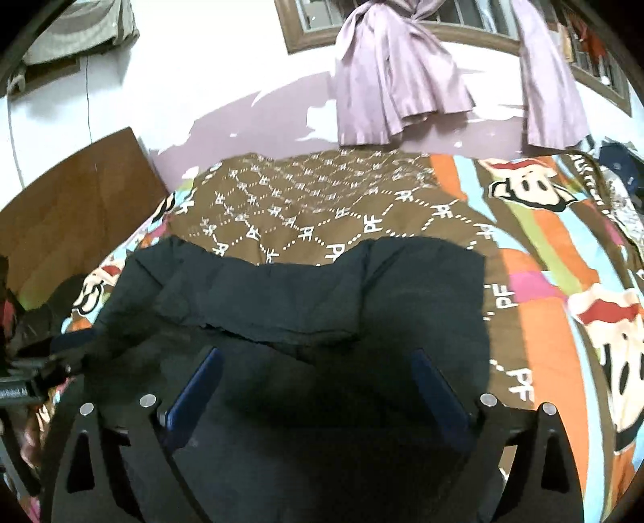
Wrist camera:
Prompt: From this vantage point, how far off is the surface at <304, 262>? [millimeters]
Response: 336

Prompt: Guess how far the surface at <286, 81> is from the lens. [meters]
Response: 0.687

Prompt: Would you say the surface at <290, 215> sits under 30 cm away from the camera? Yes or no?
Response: no

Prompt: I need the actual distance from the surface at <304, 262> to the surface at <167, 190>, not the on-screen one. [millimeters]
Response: 1212

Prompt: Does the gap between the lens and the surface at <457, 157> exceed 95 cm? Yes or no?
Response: no

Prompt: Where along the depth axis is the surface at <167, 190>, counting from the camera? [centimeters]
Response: 111.1

